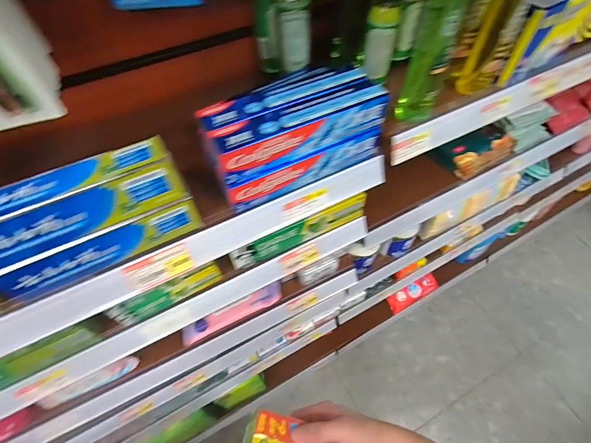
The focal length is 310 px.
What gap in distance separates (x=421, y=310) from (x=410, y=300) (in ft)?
0.599

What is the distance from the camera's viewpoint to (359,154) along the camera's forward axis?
0.415 m

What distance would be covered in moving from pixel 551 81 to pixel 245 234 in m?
0.538

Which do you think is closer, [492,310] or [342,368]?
[342,368]

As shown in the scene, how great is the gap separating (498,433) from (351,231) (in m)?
1.524

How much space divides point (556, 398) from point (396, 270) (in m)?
1.228

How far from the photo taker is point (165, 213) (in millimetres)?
328

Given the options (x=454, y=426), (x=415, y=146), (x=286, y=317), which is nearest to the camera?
(x=415, y=146)

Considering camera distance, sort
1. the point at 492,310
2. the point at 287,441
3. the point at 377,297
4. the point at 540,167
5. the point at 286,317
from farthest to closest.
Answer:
the point at 492,310, the point at 377,297, the point at 540,167, the point at 286,317, the point at 287,441

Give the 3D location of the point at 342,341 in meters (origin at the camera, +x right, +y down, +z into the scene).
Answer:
(0.215, 0.546, 1.433)

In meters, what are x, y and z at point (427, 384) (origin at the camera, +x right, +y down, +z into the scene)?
(0.637, 0.787, 1.516)

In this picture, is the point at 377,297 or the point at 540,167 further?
the point at 377,297

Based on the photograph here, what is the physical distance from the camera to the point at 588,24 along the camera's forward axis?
0.518m

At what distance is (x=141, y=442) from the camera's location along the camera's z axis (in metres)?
1.046

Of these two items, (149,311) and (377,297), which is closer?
(149,311)

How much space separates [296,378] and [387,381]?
19.24 inches

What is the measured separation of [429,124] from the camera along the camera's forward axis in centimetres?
43.1

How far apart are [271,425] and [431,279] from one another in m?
1.326

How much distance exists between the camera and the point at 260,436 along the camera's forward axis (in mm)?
368

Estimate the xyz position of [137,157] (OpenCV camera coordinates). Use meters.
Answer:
(-0.143, -0.058, 0.285)

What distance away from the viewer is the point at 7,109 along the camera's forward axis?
0.278m

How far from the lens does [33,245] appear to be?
0.908 feet

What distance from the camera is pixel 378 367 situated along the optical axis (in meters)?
1.563
